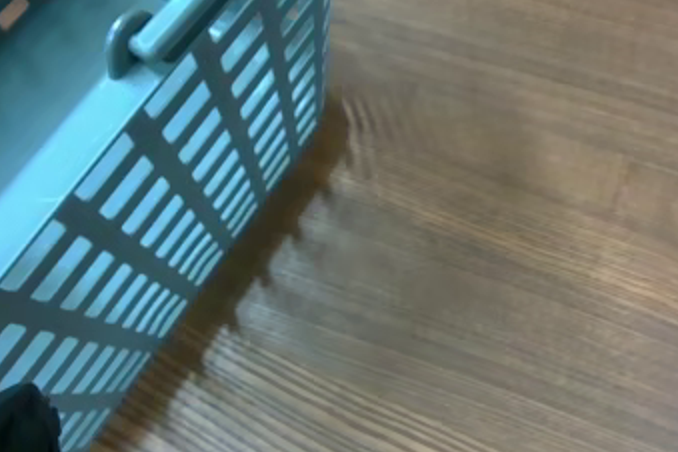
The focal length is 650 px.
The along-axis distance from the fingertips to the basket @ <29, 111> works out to 0.364 metres.
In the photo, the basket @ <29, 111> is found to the left of the gripper.
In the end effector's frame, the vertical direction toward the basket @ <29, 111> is down.
